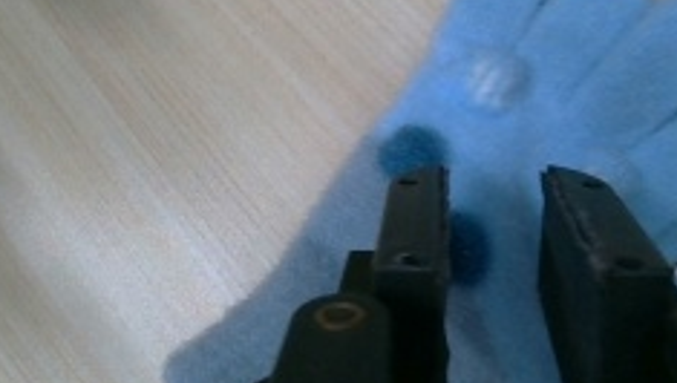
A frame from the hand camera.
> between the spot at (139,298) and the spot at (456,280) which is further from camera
spot at (139,298)
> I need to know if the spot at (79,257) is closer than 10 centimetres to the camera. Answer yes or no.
no
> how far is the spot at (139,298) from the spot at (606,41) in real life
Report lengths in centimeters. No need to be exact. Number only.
12
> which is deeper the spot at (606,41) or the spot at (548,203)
spot at (606,41)
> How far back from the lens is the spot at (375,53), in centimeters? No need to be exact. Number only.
15
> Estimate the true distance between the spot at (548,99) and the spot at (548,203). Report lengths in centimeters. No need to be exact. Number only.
5
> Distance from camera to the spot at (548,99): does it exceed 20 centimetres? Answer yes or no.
no
